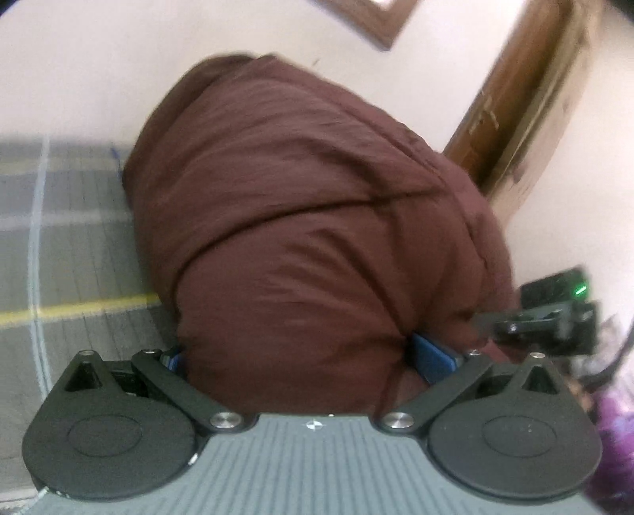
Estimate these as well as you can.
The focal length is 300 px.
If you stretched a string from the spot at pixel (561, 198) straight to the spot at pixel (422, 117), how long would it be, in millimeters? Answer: 1044
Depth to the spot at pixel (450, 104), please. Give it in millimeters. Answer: 709
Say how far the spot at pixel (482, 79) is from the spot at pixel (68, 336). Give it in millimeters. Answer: 1105
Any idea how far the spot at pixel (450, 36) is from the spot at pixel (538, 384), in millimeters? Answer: 815
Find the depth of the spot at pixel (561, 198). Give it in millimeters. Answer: 1082
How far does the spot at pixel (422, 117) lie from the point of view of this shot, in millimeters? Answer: 684
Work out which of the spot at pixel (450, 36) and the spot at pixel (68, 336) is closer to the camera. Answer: spot at pixel (68, 336)
